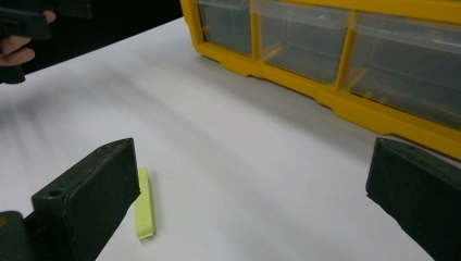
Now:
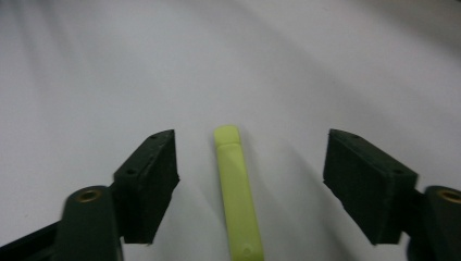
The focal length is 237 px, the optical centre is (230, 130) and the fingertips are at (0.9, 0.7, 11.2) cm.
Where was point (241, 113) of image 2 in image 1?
[152, 163]
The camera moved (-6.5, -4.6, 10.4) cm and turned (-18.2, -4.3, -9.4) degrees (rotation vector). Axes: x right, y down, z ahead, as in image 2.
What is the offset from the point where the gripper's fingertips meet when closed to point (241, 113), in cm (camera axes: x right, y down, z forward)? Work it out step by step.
Same point in image 1: (152, 163)
Lens distortion: small
Without the rotation = (152, 163) rotated by (18.2, 4.3, 9.4) degrees = (172, 76)
Shift in x = 172 - 241 = -69 px
Pixels from centre = 172 - 230 = -58 px
Depth = (focal length * move right - pixels from centre * move ahead) / shift = (237 * (-6.5) - (-58) * 10.4) / (-69) = (-1540.5 - (-603.2)) / (-69) = -937.3 / (-69) = 13.6 cm
Right of the camera = (x - centre x) * depth / focal length = (241 - 230) * 13.6 / 237 = 0.6 cm
Down from the camera = (y - centre y) * depth / focal length = (113 - 130) * 13.6 / 237 = -1.0 cm
From the fingertips = (right, down, depth) - fingertips = (0.6, -1.0, 13.6) - (0.9, 0.7, 11.2) = (-0.3, -1.7, 2.4) cm
Would the fingertips close on that exact spot? no
